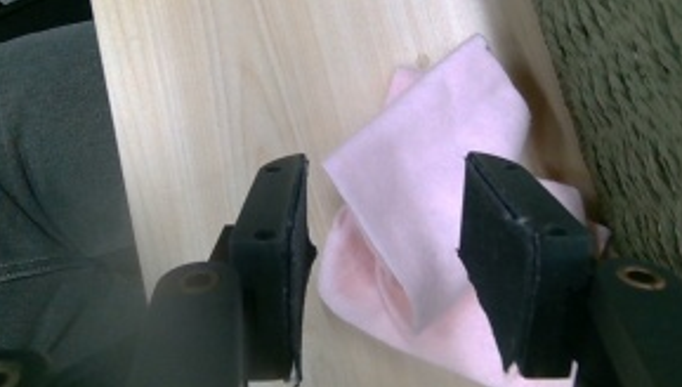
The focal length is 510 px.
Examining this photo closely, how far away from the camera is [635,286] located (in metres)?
0.068

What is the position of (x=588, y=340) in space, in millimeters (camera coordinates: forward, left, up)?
(75, -36, -21)

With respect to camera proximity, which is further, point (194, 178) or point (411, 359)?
point (194, 178)

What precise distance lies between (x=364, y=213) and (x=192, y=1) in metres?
0.146

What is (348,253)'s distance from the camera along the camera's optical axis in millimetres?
225

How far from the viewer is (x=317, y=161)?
0.230m

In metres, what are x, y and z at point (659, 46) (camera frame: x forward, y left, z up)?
(0.129, -0.082, 0.038)

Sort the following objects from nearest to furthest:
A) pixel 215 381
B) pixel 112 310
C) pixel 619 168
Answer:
pixel 215 381 → pixel 619 168 → pixel 112 310

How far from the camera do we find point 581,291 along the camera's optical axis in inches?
2.95

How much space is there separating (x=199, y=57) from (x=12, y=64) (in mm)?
191

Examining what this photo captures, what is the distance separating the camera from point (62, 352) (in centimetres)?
35.7

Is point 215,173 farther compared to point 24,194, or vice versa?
point 24,194

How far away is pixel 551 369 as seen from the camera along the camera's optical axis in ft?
0.262

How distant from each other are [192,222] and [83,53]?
192 millimetres

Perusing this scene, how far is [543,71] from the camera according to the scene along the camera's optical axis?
0.213 meters

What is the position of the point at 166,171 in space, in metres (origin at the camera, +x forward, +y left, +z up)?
(0.243, 0.083, 0.011)

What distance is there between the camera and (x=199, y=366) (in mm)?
56

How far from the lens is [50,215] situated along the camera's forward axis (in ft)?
1.170

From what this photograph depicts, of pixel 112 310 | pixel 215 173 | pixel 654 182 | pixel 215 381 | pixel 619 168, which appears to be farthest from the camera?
pixel 112 310

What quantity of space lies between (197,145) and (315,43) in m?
0.073

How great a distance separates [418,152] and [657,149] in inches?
2.91

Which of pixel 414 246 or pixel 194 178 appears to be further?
pixel 194 178

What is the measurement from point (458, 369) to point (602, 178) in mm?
91
